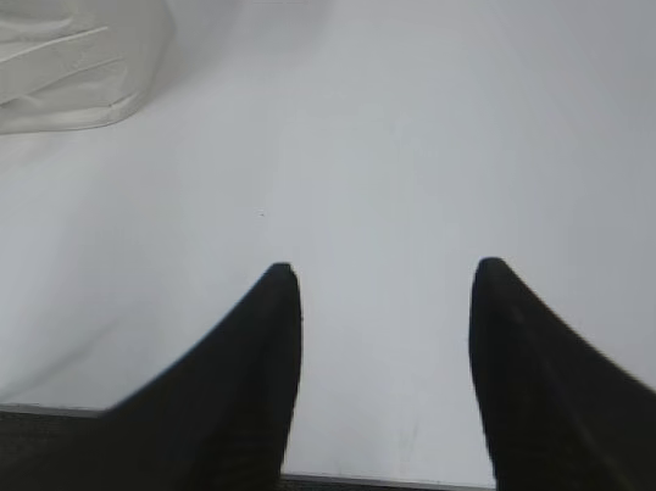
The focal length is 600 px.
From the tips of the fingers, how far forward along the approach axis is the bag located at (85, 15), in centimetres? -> It's 27.4 cm.
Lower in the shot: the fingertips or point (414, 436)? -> In the shot, point (414, 436) appears lower than the fingertips.
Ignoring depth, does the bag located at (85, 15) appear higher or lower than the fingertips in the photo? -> In the photo, the bag located at (85, 15) appears higher than the fingertips.
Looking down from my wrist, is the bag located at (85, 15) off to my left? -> Yes
